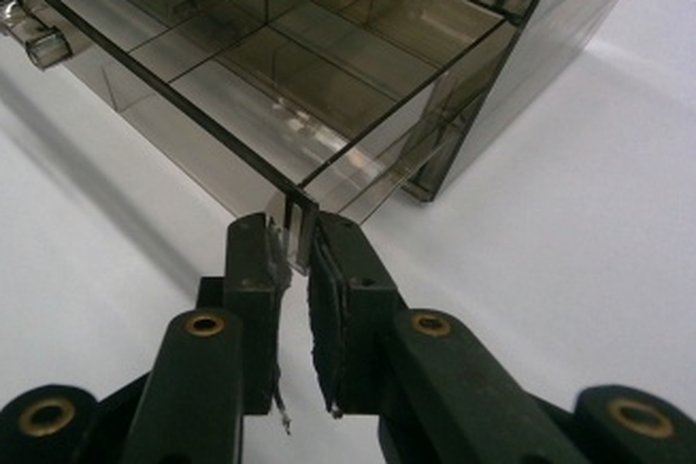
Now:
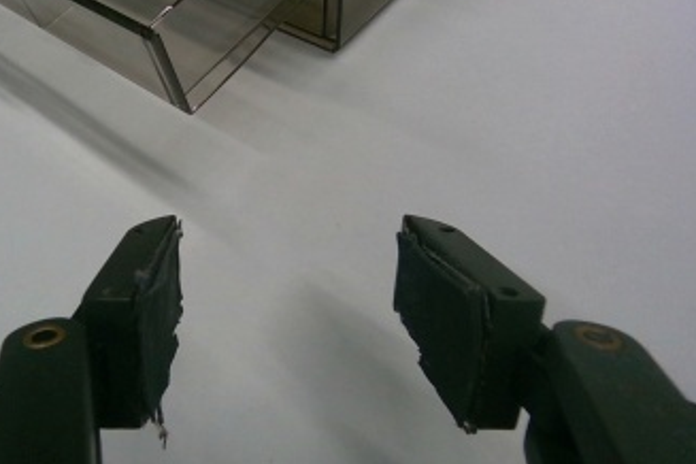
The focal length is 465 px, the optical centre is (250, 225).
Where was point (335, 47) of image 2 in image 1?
[429, 198]
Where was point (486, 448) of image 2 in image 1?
out of view
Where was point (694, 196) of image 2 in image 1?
out of view
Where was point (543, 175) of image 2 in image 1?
hidden
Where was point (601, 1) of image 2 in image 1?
out of view
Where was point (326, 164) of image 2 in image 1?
hidden
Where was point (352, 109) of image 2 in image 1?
[440, 278]
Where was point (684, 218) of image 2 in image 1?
out of view
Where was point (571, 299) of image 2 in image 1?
out of view
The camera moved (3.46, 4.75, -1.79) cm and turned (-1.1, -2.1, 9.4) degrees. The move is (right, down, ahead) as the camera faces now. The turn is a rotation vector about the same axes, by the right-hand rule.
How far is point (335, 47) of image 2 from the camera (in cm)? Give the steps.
In image 1: (429, 198)
Lens distortion: small
Without the rotation = (429, 198) rotated by (1.1, 2.1, -9.4) degrees = (441, 158)
Disparity in y = 158 - 47 = 111 px
Pixels from centre = 158 - 225 = -67 px
Depth = (focal length * move down - pixels from centre * move ahead) / disparity = (465 * 4.75 - (-67) * (-1.79)) / 111 = (2208.75 - 119.93) / 111 = 2088.82 / 111 = 18.8 cm
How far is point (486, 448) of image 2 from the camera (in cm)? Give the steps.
In image 1: out of view, so can't triangulate
Depth by eye: about 11.4 cm
